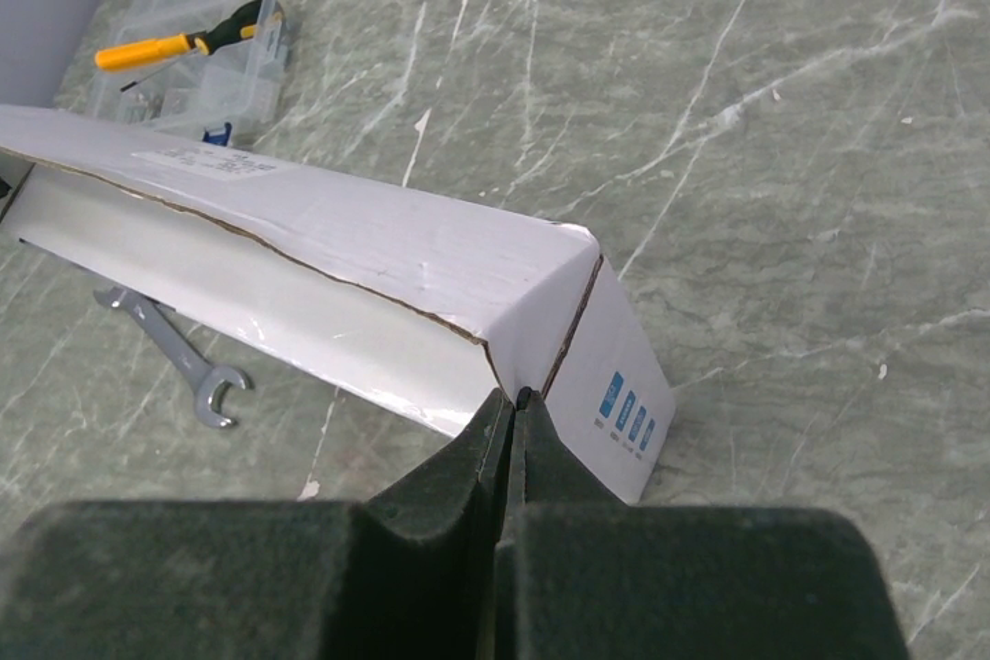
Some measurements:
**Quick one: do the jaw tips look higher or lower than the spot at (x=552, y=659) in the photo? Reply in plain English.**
In the photo, the jaw tips appear higher than the spot at (x=552, y=659).

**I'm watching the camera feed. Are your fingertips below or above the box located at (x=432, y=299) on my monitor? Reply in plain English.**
The fingertips appear below the box located at (x=432, y=299) in the photo.

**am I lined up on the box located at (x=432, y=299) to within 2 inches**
Yes.

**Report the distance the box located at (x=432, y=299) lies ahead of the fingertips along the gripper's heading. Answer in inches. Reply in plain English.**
It's 0.4 inches.

